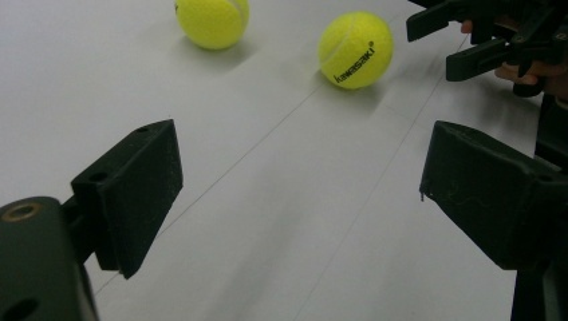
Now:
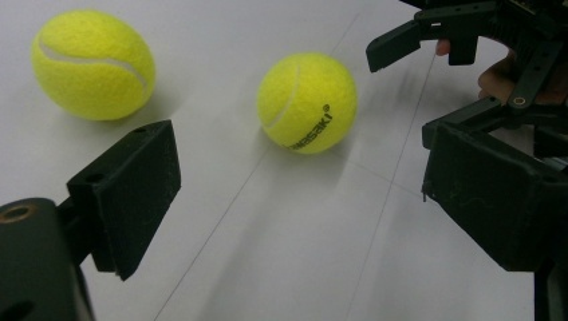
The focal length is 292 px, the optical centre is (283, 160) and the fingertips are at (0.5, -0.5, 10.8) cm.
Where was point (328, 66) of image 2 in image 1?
[375, 17]
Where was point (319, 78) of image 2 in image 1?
[367, 24]
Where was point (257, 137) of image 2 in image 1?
[315, 75]
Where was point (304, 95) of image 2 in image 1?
[356, 33]
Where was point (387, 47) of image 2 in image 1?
[423, 22]
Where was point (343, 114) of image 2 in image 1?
[382, 51]
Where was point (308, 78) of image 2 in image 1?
[360, 23]
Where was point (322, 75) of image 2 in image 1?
[369, 22]
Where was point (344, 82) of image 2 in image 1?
[385, 29]
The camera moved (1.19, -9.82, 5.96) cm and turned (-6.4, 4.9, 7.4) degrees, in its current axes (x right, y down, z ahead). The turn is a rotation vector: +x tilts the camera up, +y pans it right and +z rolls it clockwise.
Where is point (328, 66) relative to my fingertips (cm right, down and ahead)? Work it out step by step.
Match in image 1: (375, 17)
Lens distortion: small
With the camera's turn undone = (375, 17) rotated by (6.4, -4.9, -7.4) degrees = (331, -32)
Disparity in y = -32 - 66 = -98 px
Pixels from centre = -32 - 160 = -192 px
Depth = (focal length * move down - pixels from centre * move ahead) / disparity = (292 * (-9.82) - (-192) * 5.96) / (-98) = (-2867.44 - (-1144.32)) / (-98) = -1723.12 / (-98) = 17.6 cm
Right of the camera = (x - centre x) * depth / focal length = (328 - 283) * 17.6 / 292 = 2.7 cm
Down from the camera = (y - centre y) * depth / focal length = (66 - 160) * 17.6 / 292 = -5.7 cm
From the fingertips = (right, down, depth) - fingertips = (2.7, -5.7, 17.6) - (0.5, -0.5, 10.8) = (2.2, -5.2, 6.8) cm
Between the fingers? no
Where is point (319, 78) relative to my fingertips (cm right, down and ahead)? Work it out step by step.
Match in image 1: (367, 24)
Lens distortion: small
With the camera's turn undone = (367, 24) rotated by (6.4, -4.9, -7.4) degrees = (324, -24)
Disparity in y = -24 - 78 = -102 px
Pixels from centre = -24 - 160 = -184 px
Depth = (focal length * move down - pixels from centre * move ahead) / disparity = (292 * (-9.82) - (-184) * 5.96) / (-102) = (-2867.44 - (-1096.64)) / (-102) = -1770.8 / (-102) = 17.4 cm
Right of the camera = (x - centre x) * depth / focal length = (319 - 283) * 17.4 / 292 = 2.1 cm
Down from the camera = (y - centre y) * depth / focal length = (78 - 160) * 17.4 / 292 = -4.9 cm
From the fingertips = (right, down, depth) - fingertips = (2.1, -4.9, 17.4) - (0.5, -0.5, 10.8) = (1.6, -4.4, 6.6) cm
Between the fingers? no
